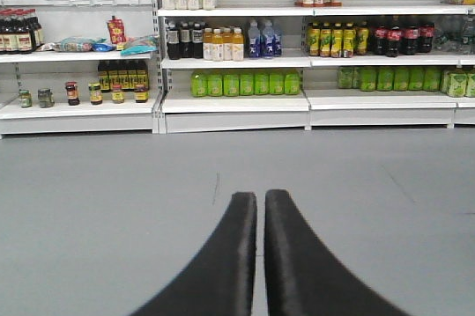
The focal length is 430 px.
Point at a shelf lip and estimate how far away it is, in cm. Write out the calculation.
Location: (179, 101)
Opposite edges: (162, 102), (306, 99)
Span in pixels = sqrt((306 - 162)^2 + (102 - 99)^2) = 144 px
True span ≈ 87.6 cm
Depth = focal length * true span / span in pixels = 430 * 87.6 / 144 = 261.6 cm
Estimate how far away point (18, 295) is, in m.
1.391
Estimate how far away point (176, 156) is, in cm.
232.0
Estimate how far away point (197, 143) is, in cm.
245.9
